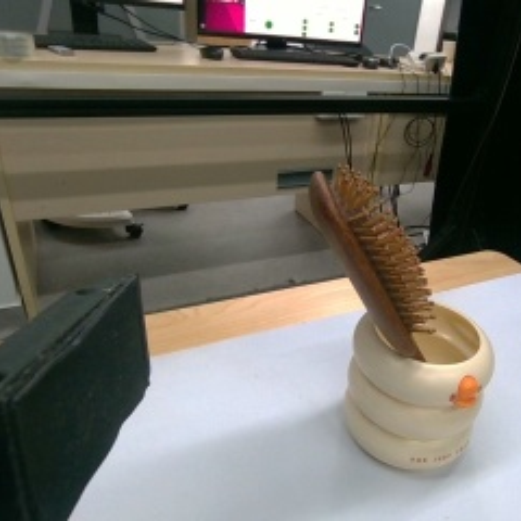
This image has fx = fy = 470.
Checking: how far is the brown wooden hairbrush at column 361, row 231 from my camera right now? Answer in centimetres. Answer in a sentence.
Relative to the camera, the brown wooden hairbrush at column 361, row 231 sits at a depth of 26.2 cm.
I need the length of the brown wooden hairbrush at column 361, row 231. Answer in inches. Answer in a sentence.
At its longest, the brown wooden hairbrush at column 361, row 231 measures roughly 4.2 in.
